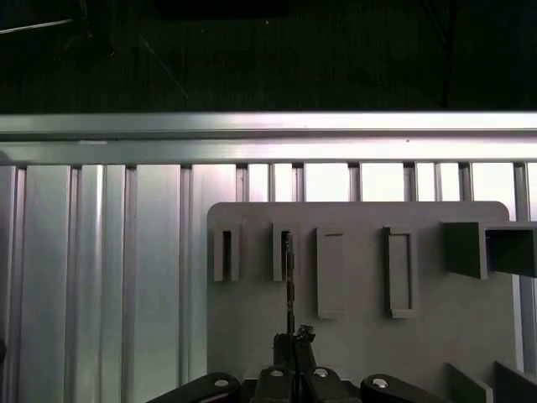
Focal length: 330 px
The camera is 0.233 m above the table.
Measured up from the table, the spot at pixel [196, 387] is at 0.129 m.
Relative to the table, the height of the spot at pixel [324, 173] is 0.000 m.
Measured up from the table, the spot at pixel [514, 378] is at 0.024 m.
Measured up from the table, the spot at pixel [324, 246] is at 0.016 m.
